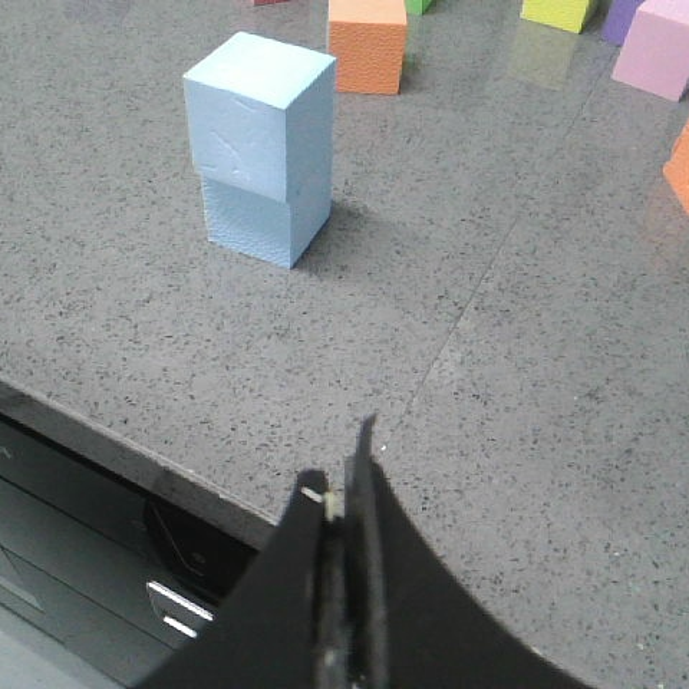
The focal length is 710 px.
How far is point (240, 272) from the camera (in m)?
0.438
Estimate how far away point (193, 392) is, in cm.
37.5
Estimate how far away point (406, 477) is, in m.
0.347
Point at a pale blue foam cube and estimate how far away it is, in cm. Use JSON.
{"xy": [261, 94], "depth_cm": 35.5}
